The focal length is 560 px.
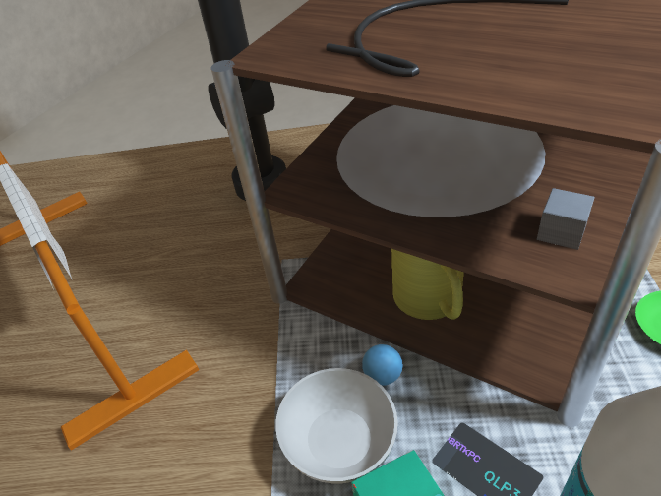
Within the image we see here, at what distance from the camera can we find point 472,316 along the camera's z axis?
2.150 ft

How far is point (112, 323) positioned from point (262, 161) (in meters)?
0.314

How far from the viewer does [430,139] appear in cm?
63.7

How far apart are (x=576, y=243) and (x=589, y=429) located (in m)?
0.192

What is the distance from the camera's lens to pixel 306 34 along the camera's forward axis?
0.515 metres

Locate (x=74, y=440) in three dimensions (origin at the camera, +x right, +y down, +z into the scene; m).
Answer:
(-0.277, 0.208, 0.582)

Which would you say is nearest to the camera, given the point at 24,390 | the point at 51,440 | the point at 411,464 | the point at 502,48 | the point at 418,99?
the point at 418,99

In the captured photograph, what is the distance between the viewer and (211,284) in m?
0.743

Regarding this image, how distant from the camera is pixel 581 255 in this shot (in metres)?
0.498

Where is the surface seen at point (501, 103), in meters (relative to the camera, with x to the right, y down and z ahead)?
(0.118, -0.100, 0.397)

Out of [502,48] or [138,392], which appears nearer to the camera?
[502,48]

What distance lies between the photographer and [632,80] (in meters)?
0.400

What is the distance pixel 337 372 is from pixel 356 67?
0.305 meters

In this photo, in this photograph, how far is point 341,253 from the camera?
74.8 centimetres

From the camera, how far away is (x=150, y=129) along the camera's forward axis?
2.402 m

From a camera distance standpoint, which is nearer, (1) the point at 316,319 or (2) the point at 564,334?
(2) the point at 564,334

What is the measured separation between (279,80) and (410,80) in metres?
0.110
